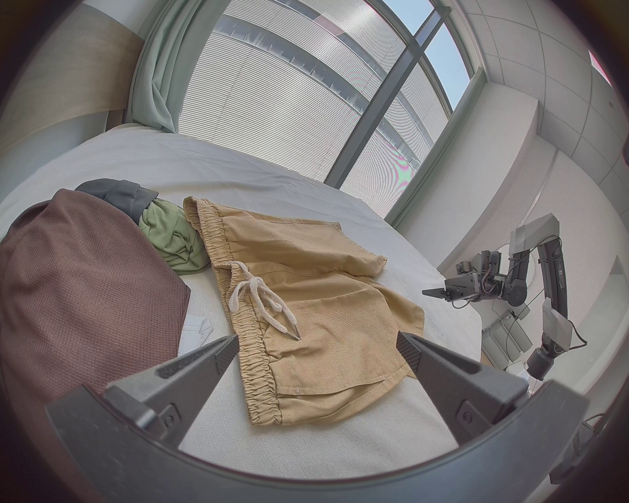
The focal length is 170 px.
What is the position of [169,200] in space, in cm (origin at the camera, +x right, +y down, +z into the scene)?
(-28.1, -9.9, 25.9)

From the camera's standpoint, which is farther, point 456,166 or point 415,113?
point 456,166

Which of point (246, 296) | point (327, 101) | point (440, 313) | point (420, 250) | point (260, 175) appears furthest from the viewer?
point (420, 250)

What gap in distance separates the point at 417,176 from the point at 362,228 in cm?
160.4

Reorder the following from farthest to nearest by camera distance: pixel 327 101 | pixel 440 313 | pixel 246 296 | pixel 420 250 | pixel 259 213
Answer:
pixel 420 250, pixel 327 101, pixel 440 313, pixel 259 213, pixel 246 296

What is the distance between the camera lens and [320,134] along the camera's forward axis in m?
1.160

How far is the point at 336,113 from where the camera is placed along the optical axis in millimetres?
1090

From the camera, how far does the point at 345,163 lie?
1.360m

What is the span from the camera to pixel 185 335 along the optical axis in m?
0.130

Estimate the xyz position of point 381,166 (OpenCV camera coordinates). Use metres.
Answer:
(0.680, -0.862, 1.530)

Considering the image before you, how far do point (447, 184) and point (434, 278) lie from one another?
60.47 inches

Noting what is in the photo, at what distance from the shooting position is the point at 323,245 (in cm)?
40.7

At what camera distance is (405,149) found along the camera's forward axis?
58.46 inches

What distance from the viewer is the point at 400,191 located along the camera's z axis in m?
1.874

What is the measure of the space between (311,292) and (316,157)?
52.46 inches

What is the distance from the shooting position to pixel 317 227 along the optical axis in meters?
0.496

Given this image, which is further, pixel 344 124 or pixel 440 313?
pixel 344 124

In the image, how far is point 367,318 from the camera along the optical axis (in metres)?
0.280

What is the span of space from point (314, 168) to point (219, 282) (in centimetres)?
139.3

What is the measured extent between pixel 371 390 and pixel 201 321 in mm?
219

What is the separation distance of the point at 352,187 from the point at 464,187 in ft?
4.401

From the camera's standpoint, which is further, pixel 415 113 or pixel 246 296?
pixel 415 113

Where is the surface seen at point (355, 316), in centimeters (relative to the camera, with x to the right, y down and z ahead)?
(7.0, 11.0, 27.6)
